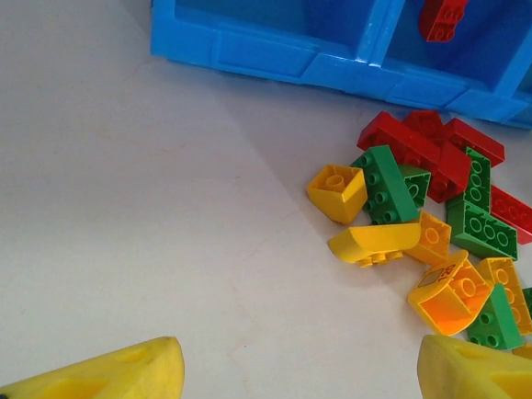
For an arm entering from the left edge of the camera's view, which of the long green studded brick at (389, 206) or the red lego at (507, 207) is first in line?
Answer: The long green studded brick.
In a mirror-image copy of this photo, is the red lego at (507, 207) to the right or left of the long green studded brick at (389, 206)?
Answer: Left.
